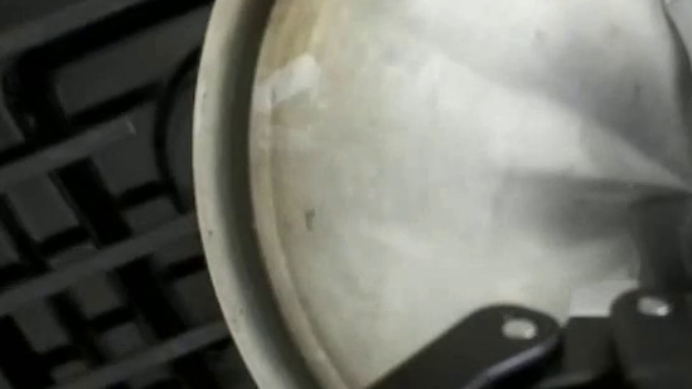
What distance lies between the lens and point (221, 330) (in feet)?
1.53

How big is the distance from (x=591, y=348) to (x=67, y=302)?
1.304 ft

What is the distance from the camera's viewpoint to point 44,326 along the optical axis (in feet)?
1.59

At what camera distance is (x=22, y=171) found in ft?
1.52

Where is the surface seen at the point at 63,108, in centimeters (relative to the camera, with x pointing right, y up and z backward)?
(-13.0, 4.1, -47.4)

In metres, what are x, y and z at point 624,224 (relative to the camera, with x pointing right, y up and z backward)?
(0.051, -0.006, -0.166)

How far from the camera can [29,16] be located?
450 mm

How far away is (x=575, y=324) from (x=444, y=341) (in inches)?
0.84

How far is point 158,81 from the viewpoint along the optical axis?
466mm

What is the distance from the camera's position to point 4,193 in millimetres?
473

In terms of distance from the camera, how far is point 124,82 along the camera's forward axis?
0.47m

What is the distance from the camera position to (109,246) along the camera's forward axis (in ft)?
1.52

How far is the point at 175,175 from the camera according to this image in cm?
47.1

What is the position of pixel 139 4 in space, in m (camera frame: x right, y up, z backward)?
(-0.091, 0.087, -0.445)
